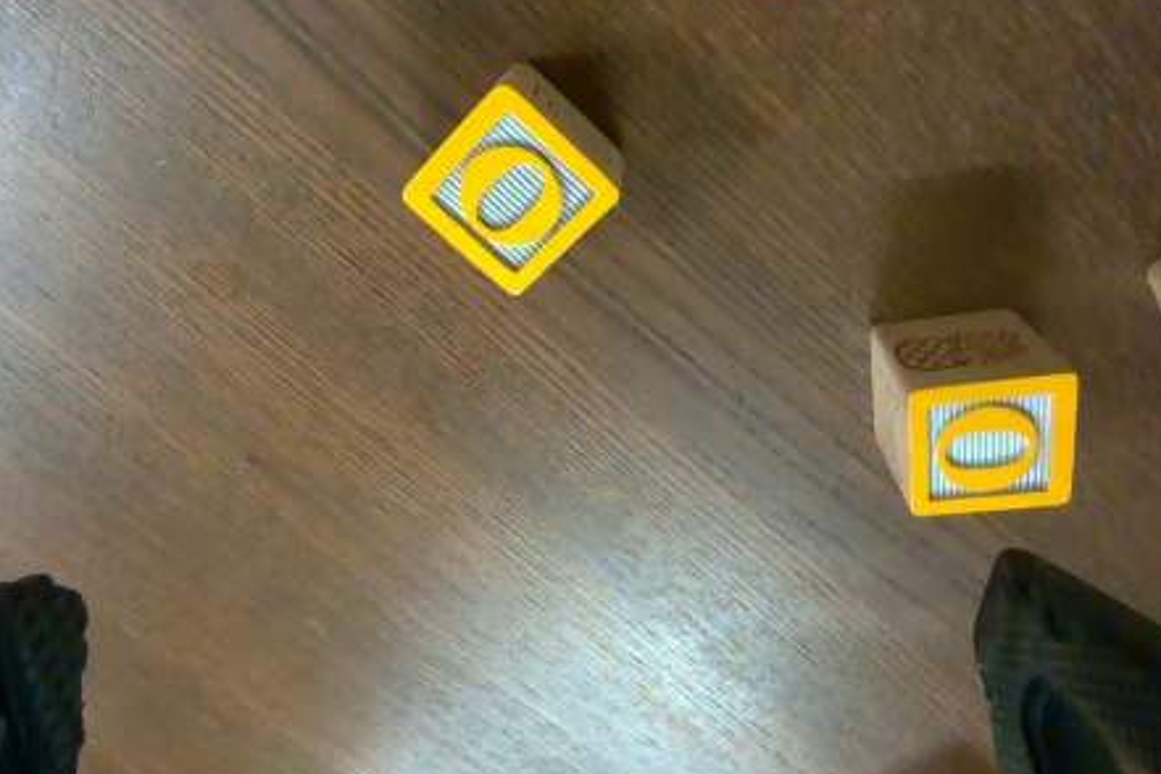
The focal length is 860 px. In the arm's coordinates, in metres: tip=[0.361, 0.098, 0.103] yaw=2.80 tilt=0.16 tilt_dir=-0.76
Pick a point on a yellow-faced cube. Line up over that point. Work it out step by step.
Yellow-faced cube: at (512, 188)
Spot straight below the gripper: (569, 280)
Gap right in the image ≈ -0.010 m
Gap up in the image ≈ 0.028 m
Image right, in the arm's axes = (cos(yaw), sin(yaw)) = (cos(2.80), sin(2.80)) = (-0.942, 0.335)
Image up, in the arm's axes = (-sin(yaw), cos(yaw)) = (-0.335, -0.942)
Move = gap right × image right + gap up × image up = -0.010 × (-0.942, 0.335) + 0.028 × (-0.335, -0.942) = (0.000, -0.030) m
New position = tip + move = (0.361, 0.098) + (0.000, -0.030) = (0.361, 0.068) m
Distance to move = √(0.000² + (-0.030)²) = 0.030 m
Lined up already (within 0.02 m)? 0.030 ≥ 0.02, so no
